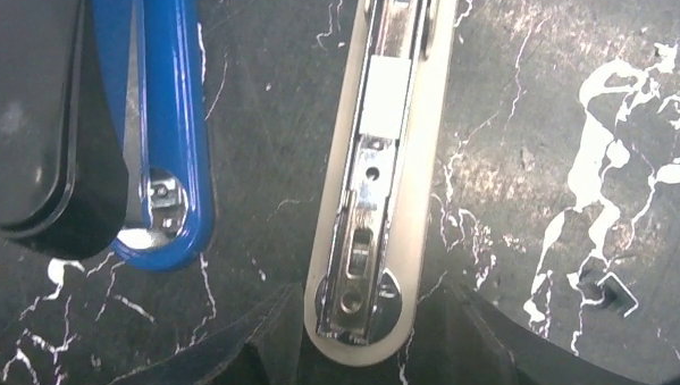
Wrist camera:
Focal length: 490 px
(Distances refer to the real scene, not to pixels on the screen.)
Q: So how far is the spot at column 19, row 174 from the spot at column 632, row 216?
A: Close to 17.3 cm.
Q: So how far is the spot at column 335, row 202 from the spot at column 185, row 261?
A: Close to 5.6 cm.
Q: So how far is the spot at column 169, row 349 from the spot at column 17, row 197?
A: Close to 8.3 cm.
